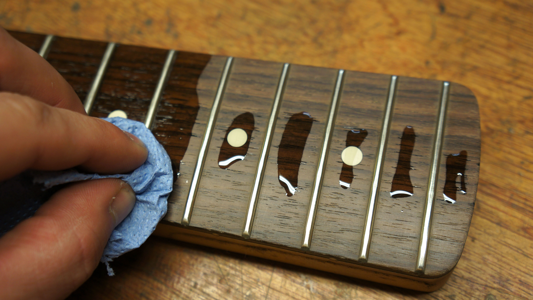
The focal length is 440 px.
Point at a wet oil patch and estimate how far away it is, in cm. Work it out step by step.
Pixel: (292, 150)
Opposite edges: (287, 196), (302, 111)
Size in pixels = sqrt((302 - 287)**2 + (196 - 111)**2) = 86 px
True size ~ 2.7 cm
Depth = focal length * true size / size in pixels = 440 * 2.7 / 86 = 13.8 cm
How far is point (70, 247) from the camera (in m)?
0.10
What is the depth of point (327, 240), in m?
0.13
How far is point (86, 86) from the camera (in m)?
0.16
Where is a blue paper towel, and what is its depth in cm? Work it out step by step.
Pixel: (141, 183)
Opposite edges: (112, 275), (141, 123)
Size in pixels = sqrt((141 - 112)**2 + (275 - 123)**2) = 155 px
True size ~ 4.5 cm
Depth = focal length * true size / size in pixels = 440 * 4.5 / 155 = 12.8 cm
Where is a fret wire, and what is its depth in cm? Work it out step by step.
Pixel: (432, 182)
Opposite edges: (419, 272), (446, 83)
Size in pixels = sqrt((446 - 419)**2 + (272 - 83)**2) = 191 px
True size ~ 5.6 cm
Depth = focal length * true size / size in pixels = 440 * 5.6 / 191 = 12.9 cm
